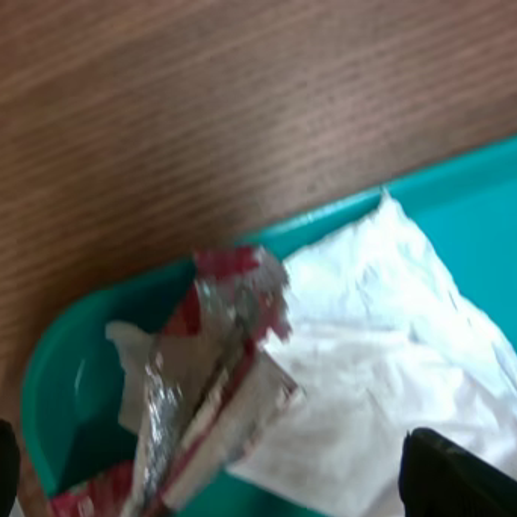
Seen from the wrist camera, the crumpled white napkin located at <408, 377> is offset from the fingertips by 67 mm to the right.
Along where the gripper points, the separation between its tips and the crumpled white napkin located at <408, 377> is 61 mm.
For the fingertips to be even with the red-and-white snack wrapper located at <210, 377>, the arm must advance 28 mm.
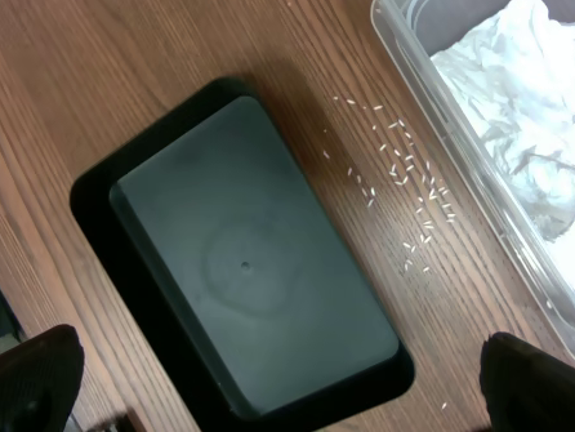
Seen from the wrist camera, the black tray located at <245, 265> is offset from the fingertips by 33 mm to the left.
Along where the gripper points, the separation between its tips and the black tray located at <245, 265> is 230 mm.
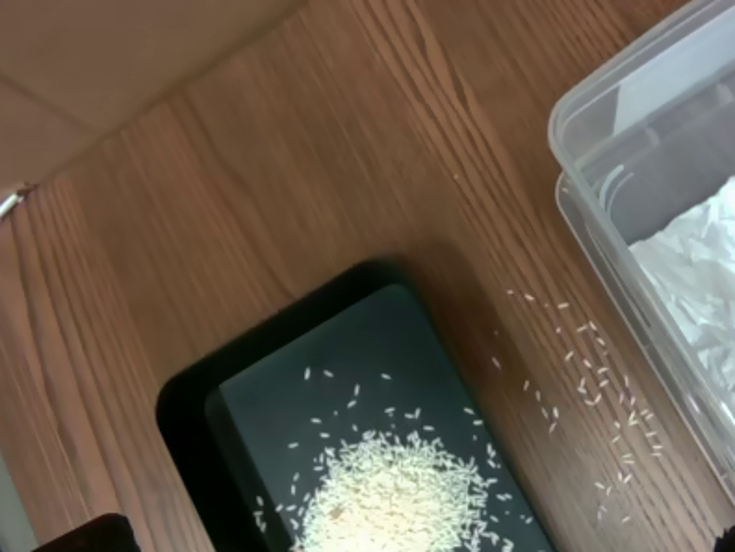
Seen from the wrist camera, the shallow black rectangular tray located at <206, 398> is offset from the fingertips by 152 mm to the left.
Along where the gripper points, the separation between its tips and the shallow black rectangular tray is 280 mm.
